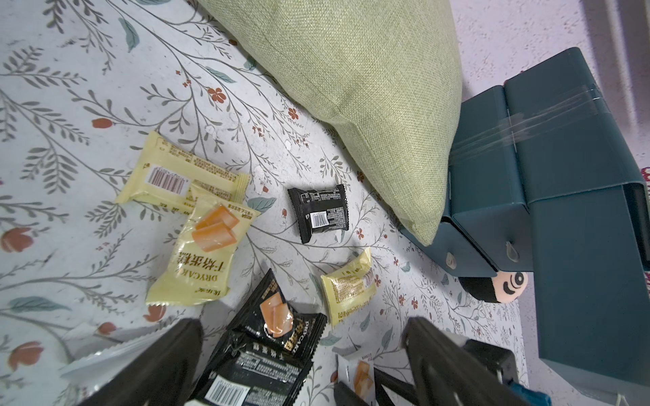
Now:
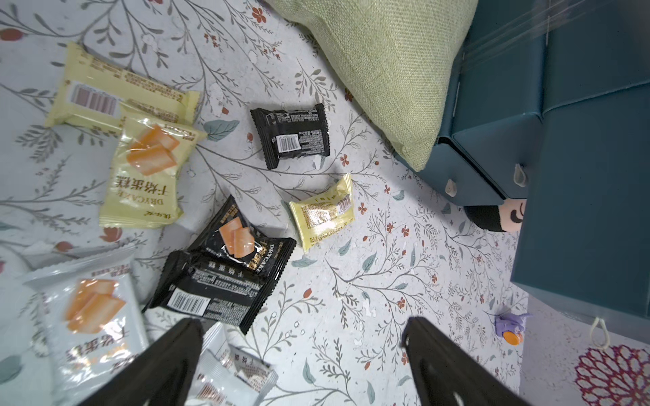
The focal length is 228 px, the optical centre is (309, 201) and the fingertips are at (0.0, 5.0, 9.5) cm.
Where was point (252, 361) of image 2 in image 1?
out of view
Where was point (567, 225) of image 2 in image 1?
[578, 303]
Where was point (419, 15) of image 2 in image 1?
[429, 127]
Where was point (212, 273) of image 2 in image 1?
[255, 356]
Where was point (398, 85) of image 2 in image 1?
[412, 175]
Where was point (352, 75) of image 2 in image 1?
[373, 165]
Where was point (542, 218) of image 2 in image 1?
[553, 296]
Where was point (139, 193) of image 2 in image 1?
[196, 269]
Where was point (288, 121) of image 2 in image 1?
[318, 200]
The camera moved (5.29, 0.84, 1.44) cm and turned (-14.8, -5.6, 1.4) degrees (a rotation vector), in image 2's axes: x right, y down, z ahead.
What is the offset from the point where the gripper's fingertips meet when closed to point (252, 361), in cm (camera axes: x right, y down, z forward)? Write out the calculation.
Match in image 1: out of view, so can't triangulate
Estimated depth ≈ 20.5 cm
Right of the camera ≈ -5.0 cm
Down from the camera ≈ 13.6 cm
From the fingertips = (right, down, depth) − fingertips = (-5.0, 13.6, 20.5) − (0.0, 5.0, 9.5) = (-5.0, 8.6, 11.0) cm
Would closing now pinch that exact spot? no
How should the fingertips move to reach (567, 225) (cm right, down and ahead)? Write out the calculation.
Match in image 1: (578, 303)
Lens distortion: small
With the camera's turn undone = (578, 303) rotated by (14.8, 5.6, -1.4) degrees = (614, 240)
Disparity in x = 614 − 567 = 47 px
Pixels from centre = 614 − 309 = 305 px
Depth = (focal length × move right − pixels from centre × move ahead) / disparity = (228 × 5.29 − 305 × 1.44) / 47 = (1206.12 − 439.2) / 47 = 766.92 / 47 = 16.3 cm
Right of the camera ≈ 18.6 cm
Down from the camera ≈ 1.6 cm
From the fingertips = (right, down, depth) − fingertips = (18.6, 1.6, 16.3) − (0.0, 5.0, 9.5) = (18.6, -3.4, 6.8) cm
Would closing now pinch that exact spot? no
